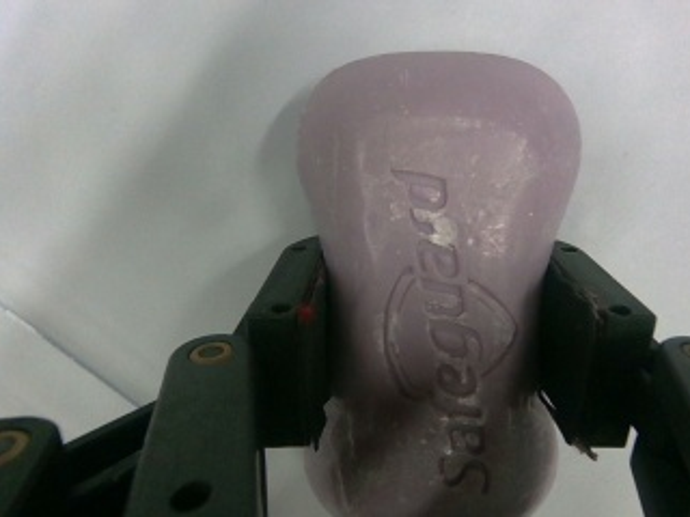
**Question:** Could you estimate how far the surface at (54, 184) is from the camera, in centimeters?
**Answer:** 11.4 centimeters

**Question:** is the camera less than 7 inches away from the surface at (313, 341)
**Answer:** yes

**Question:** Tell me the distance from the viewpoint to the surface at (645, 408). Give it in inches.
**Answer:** 2.7 inches

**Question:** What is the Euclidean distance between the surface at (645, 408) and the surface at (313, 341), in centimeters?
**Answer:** 5.3 centimeters

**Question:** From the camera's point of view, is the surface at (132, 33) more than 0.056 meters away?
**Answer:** yes

